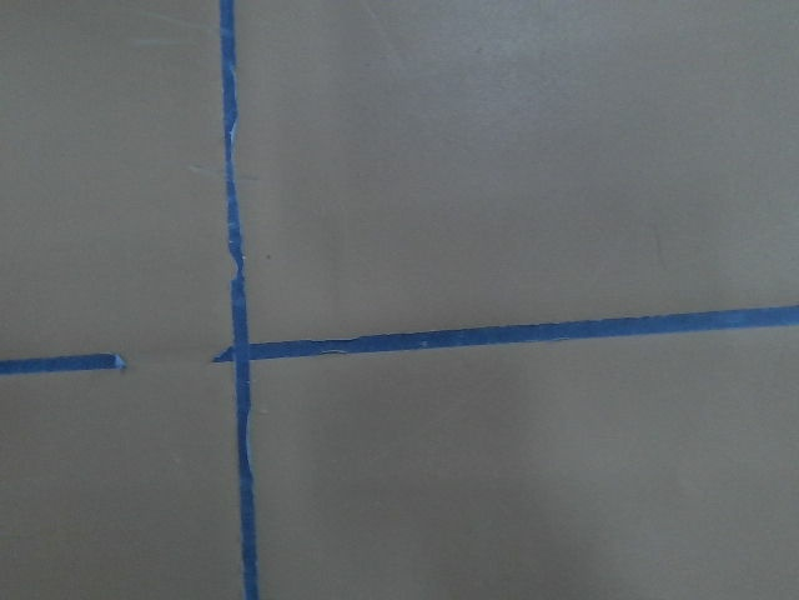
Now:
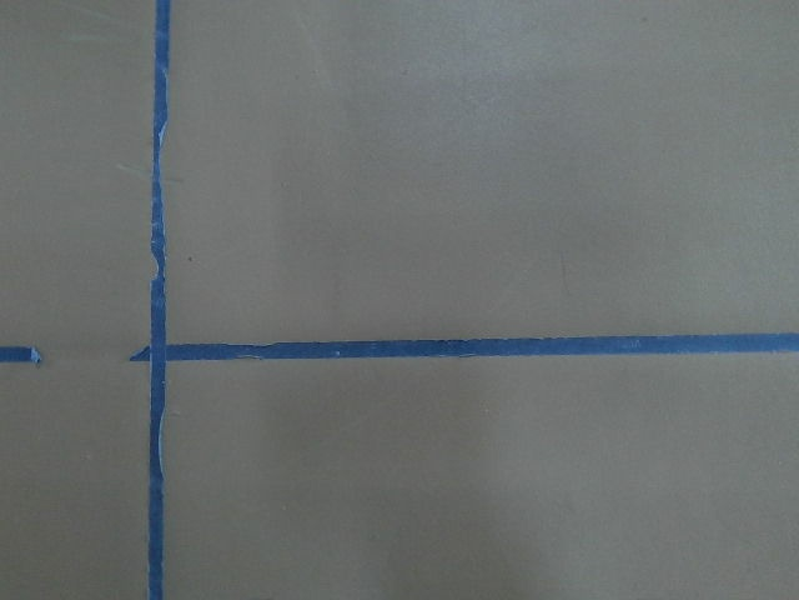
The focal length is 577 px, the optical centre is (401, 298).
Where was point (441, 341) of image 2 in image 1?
[532, 326]
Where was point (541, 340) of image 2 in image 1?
[638, 320]
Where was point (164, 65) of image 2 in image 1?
[231, 63]
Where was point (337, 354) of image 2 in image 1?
[424, 344]
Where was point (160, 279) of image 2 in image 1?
[239, 278]
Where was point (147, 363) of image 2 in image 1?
[231, 363]
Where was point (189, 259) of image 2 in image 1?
[267, 256]
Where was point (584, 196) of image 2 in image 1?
[677, 167]
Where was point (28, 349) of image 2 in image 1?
[111, 356]
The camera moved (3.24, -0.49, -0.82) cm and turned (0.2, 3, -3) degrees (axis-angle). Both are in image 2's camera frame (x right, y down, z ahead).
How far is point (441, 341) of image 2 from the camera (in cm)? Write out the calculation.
Match in image 1: (532, 326)
Lens distortion: small
With the camera's turn undone = (532, 326) rotated by (-0.2, -3, 3) degrees = (499, 334)
Disparity in x = 499 - 441 = 58 px
Pixels from centre = 499 - 401 = 98 px
Depth = (focal length × move right - pixels from centre × move ahead) / disparity = (577 × 3.24 - 98 × (-0.82)) / 58 = (1869.48 - (-80.36)) / 58 = 1949.84 / 58 = 33.6 cm
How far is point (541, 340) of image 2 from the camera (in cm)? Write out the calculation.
Match in image 1: (638, 320)
Lens distortion: small
With the camera's turn undone = (638, 320) rotated by (-0.2, -3, 3) degrees = (602, 333)
Disparity in x = 602 - 541 = 61 px
Pixels from centre = 602 - 401 = 201 px
Depth = (focal length × move right - pixels from centre × move ahead) / disparity = (577 × 3.24 - 201 × (-0.82)) / 61 = (1869.48 - (-164.82)) / 61 = 2034.3 / 61 = 33.3 cm
